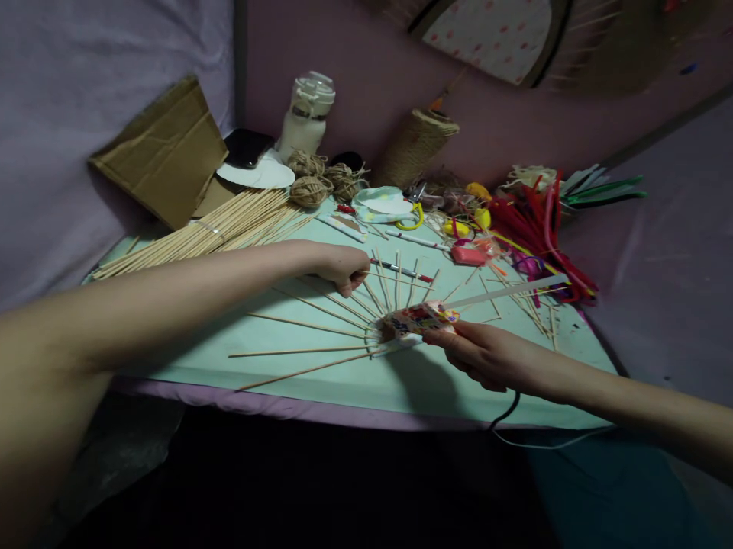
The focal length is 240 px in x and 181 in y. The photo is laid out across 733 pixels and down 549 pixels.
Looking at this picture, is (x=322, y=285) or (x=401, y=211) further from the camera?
(x=401, y=211)

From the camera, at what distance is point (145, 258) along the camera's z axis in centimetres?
22.2

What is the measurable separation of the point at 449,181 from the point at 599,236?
0.325 m

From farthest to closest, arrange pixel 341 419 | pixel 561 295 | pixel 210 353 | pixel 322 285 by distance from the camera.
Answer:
pixel 561 295, pixel 322 285, pixel 341 419, pixel 210 353

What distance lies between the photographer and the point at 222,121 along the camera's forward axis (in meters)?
0.395

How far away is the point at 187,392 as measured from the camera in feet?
0.706

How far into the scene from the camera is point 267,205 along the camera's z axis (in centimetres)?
36.9

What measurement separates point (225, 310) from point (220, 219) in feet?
0.708

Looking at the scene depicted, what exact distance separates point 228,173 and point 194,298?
13.56 inches

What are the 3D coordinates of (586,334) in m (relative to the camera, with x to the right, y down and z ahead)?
(0.387, 0.144, 0.525)

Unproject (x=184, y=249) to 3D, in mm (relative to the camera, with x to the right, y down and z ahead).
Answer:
(-220, -40, 254)

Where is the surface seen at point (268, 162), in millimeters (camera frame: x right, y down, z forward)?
(-189, -286, 434)

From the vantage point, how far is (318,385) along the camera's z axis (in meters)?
0.261

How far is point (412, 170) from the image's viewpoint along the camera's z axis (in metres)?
0.510

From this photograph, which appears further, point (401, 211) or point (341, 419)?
point (401, 211)

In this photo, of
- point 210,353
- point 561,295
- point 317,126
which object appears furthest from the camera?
point 561,295

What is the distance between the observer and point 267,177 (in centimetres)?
39.2

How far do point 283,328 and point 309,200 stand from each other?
289 mm

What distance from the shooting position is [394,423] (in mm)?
283

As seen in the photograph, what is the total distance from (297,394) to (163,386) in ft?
0.448

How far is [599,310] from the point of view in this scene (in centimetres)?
54.0

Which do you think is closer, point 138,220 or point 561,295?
point 138,220

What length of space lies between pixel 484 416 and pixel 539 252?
43.8cm
